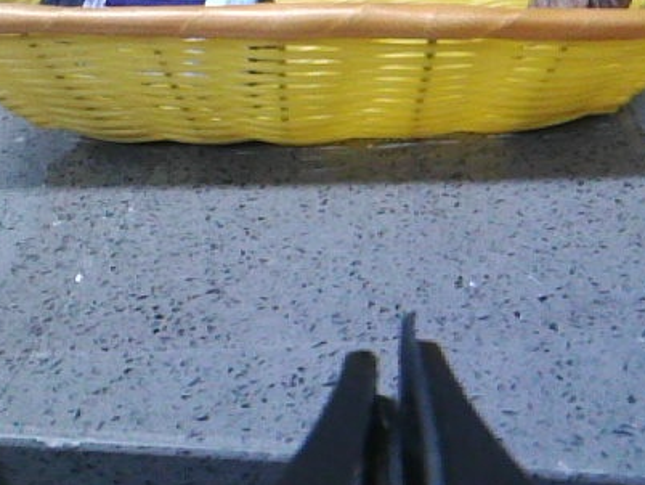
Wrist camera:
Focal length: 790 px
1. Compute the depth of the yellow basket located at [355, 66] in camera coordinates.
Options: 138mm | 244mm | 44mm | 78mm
244mm
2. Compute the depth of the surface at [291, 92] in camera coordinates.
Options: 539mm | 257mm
257mm
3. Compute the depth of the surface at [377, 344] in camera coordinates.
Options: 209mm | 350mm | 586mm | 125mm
209mm
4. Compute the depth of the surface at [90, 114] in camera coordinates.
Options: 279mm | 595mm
279mm
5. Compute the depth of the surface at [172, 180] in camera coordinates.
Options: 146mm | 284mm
284mm
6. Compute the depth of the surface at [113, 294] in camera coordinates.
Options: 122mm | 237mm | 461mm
237mm
